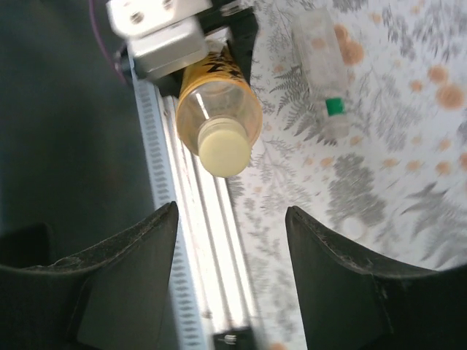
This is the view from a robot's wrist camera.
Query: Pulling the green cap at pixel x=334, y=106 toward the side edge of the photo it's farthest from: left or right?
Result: left
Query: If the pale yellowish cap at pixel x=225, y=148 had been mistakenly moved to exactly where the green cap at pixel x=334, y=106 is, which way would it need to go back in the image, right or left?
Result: left
